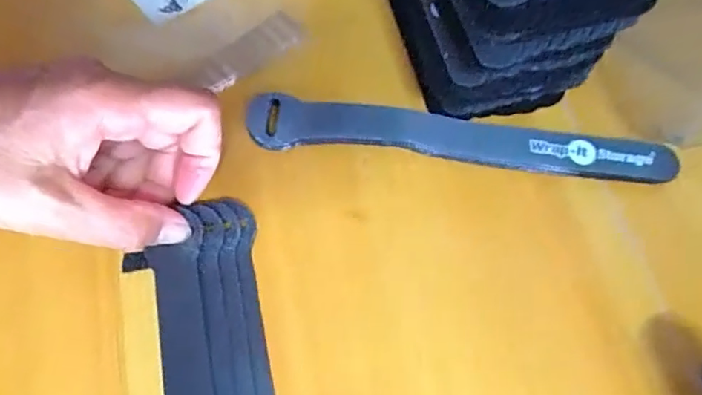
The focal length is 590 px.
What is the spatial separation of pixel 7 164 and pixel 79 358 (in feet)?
0.284

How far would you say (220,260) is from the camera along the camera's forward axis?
0.249 meters

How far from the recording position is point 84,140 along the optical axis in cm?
21.6

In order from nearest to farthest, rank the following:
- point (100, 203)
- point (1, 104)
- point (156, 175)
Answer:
point (1, 104), point (100, 203), point (156, 175)

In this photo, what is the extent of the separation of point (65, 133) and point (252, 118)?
87 mm

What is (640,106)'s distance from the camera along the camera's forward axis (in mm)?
343

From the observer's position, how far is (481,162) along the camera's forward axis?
280 millimetres

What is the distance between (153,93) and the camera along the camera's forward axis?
0.225m

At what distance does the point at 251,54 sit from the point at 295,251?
10.9 centimetres

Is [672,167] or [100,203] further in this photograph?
[672,167]

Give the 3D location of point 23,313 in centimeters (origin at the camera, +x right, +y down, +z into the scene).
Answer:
(-13.5, 4.8, 24.2)

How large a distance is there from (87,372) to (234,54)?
0.165m

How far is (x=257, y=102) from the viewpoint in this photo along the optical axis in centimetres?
27.9

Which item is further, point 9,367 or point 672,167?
point 672,167

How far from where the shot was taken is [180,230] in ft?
0.818

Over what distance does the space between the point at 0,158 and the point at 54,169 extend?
0.69 inches

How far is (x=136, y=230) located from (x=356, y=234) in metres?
0.093

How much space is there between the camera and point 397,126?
27.4 cm

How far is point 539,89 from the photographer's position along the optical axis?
279 millimetres

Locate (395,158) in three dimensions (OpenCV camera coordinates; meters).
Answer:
(0.021, -0.019, 0.280)

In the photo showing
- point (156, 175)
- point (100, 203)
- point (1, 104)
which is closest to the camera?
point (1, 104)

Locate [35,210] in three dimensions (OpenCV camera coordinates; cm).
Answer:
(-11.2, 0.5, 20.9)

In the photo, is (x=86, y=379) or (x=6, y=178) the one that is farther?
(x=86, y=379)
